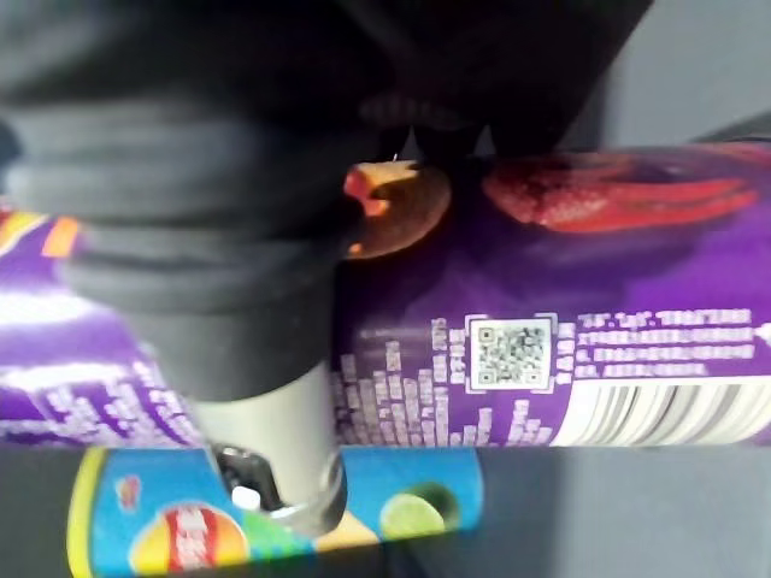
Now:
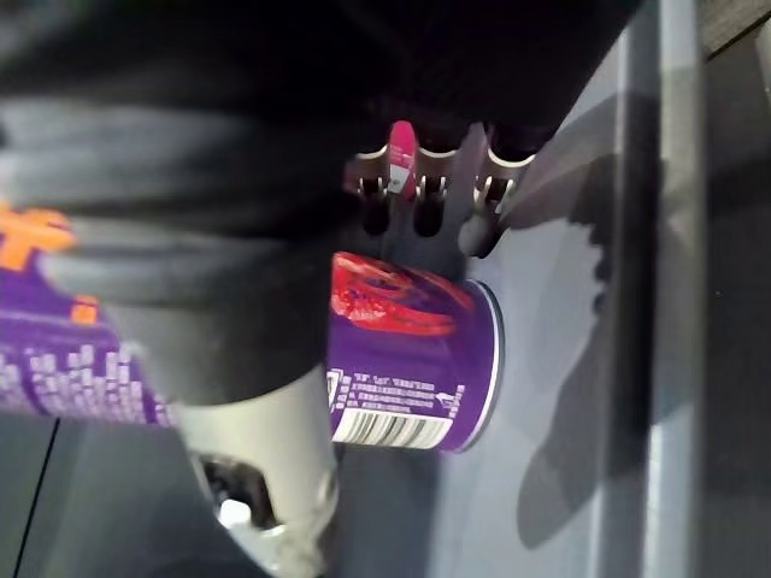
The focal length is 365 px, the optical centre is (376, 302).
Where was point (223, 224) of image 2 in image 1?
on the gripper
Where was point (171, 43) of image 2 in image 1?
on the gripper
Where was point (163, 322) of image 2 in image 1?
on the gripper
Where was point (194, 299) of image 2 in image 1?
on the gripper
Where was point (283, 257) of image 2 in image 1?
on the gripper
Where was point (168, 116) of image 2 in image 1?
on the gripper
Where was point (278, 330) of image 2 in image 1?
on the gripper
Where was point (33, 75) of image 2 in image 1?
on the gripper
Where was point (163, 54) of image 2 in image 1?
on the gripper
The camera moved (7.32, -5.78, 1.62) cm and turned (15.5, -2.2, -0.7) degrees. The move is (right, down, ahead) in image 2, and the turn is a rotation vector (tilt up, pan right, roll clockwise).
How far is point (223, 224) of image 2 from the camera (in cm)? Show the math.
In image 1: it moves with the camera, so can't triangulate
Estimated depth ~ 4.9 cm
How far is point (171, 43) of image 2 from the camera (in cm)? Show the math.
In image 1: it moves with the camera, so can't triangulate
Estimated depth ~ 3.6 cm
